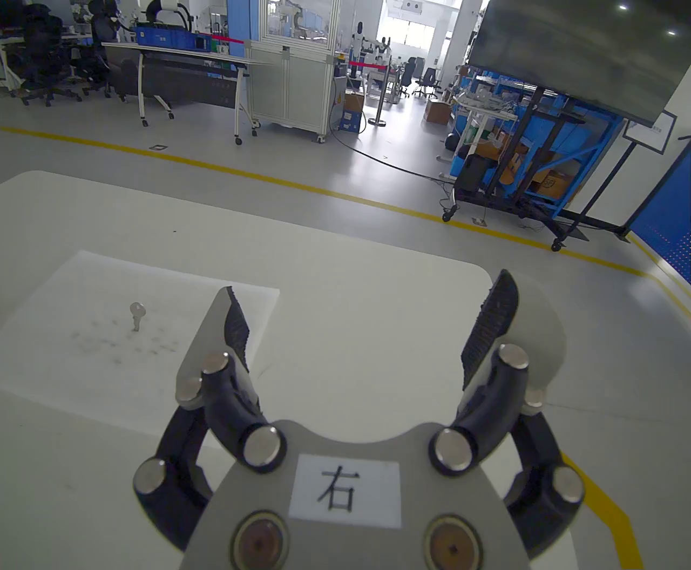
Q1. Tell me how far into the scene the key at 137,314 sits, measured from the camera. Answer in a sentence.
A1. I'd estimate 303 millimeters.

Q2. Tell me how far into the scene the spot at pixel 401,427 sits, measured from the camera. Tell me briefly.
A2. About 269 millimeters.

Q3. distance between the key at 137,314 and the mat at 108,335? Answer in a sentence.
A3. My estimate is 37 millimeters.

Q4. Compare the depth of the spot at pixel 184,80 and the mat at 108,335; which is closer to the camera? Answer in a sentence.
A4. Pretty sure it's the mat at 108,335.

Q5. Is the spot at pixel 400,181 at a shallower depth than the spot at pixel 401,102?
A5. Yes.

